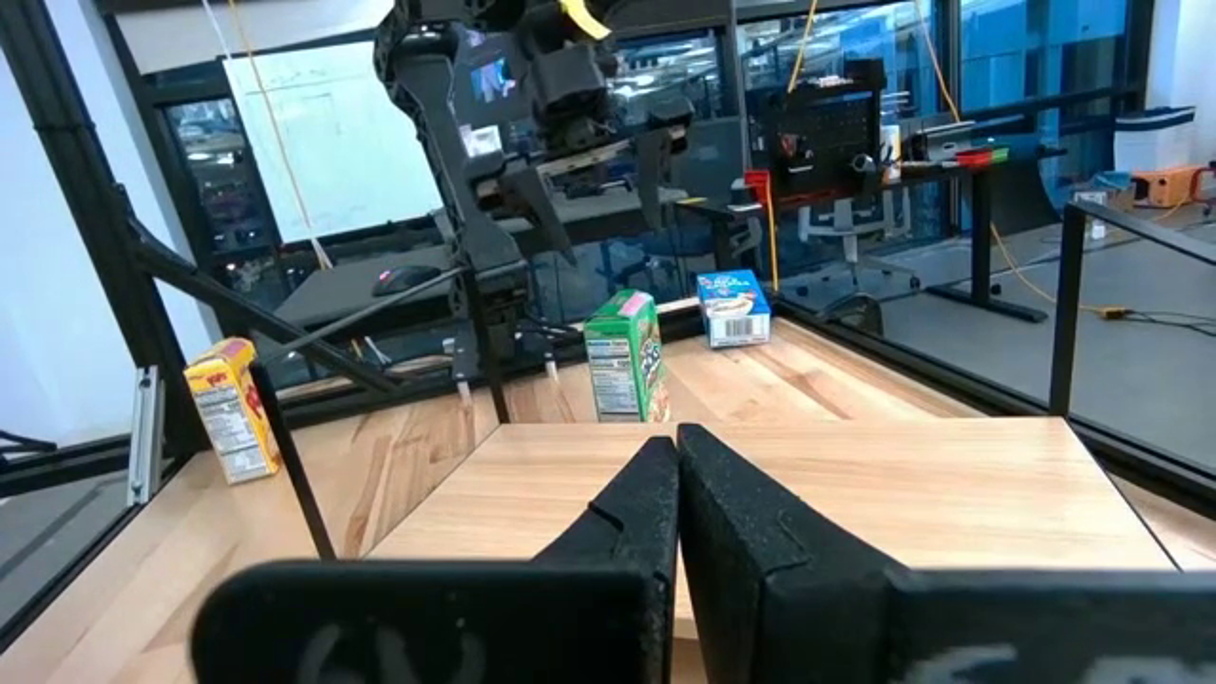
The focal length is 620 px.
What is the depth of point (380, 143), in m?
3.17
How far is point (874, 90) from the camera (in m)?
2.36
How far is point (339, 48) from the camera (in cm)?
301.0
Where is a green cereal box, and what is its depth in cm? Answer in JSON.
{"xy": [622, 323], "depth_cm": 49.3}
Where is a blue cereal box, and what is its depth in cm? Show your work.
Position in the image: (736, 314)
Endpoints: (704, 312), (768, 304)
Size in the image = √((768 − 704)² + (312 − 304)²) = 64 px
True size ≈ 7.4 cm
Distance = focal length × true size / size in the image = 620 × 7.4 / 64 = 71.7 cm
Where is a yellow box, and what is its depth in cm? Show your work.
Position in the image: (225, 398)
Endpoints: (215, 344), (249, 480)
Size in the image = √((249 − 215)² + (480 − 344)²) = 140 px
True size ≈ 13.3 cm
Distance = focal length × true size / size in the image = 620 × 13.3 / 140 = 58.9 cm
